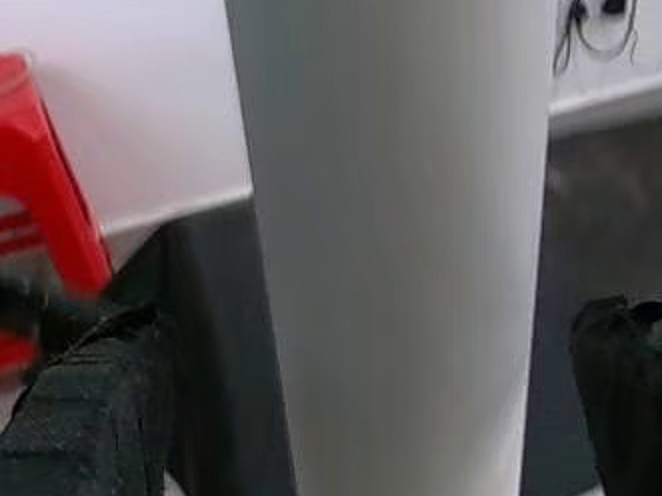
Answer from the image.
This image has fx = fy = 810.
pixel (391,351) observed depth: 10.0 cm
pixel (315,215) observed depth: 9.5 cm
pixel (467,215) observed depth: 9.3 cm
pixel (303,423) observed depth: 11.5 cm
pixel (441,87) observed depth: 8.5 cm
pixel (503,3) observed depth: 8.3 cm
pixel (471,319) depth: 10.0 cm
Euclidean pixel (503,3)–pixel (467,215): 2.4 cm
